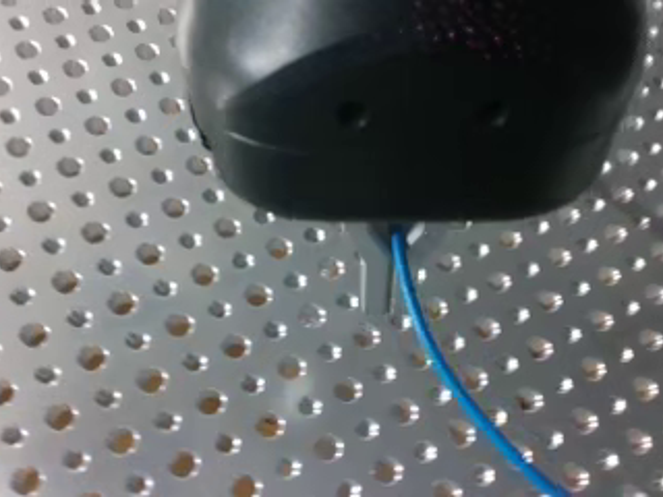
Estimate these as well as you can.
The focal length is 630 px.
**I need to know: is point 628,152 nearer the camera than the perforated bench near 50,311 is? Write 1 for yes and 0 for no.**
0

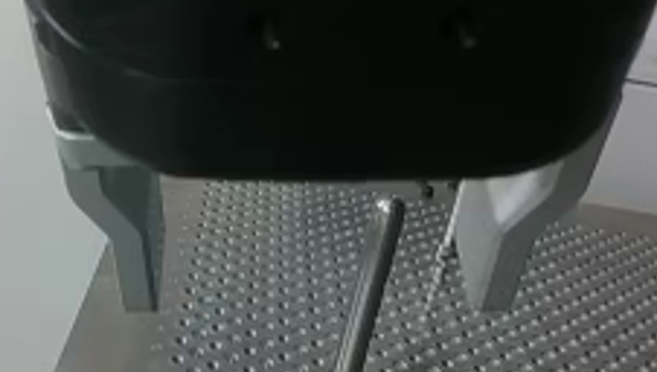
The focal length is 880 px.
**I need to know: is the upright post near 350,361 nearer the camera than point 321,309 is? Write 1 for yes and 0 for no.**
1

